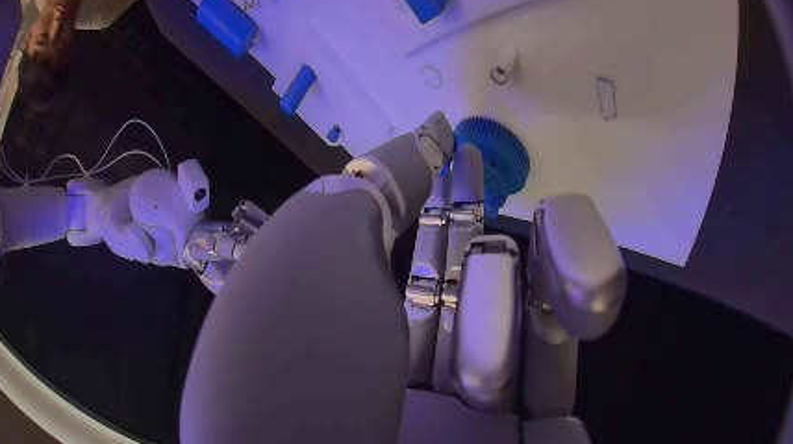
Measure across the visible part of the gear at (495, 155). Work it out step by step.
Actual size ≈ 4.9 cm
Endpoints: (479, 117), (511, 194)
Size in pixels = √((511 − 479)² + (194 − 117)²) = 83 px
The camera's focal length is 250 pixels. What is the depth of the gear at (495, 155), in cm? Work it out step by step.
Distance from the camera = focal length × actual size / size in pixels = 250 × 4.9 / 83 = 14.8 cm
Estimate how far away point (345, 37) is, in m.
0.159
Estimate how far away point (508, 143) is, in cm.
14.2
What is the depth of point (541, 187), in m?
0.164
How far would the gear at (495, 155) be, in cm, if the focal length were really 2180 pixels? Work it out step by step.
Distance from the camera = focal length × actual size / size in pixels = 2180 × 4.9 / 83 = 128.7 cm
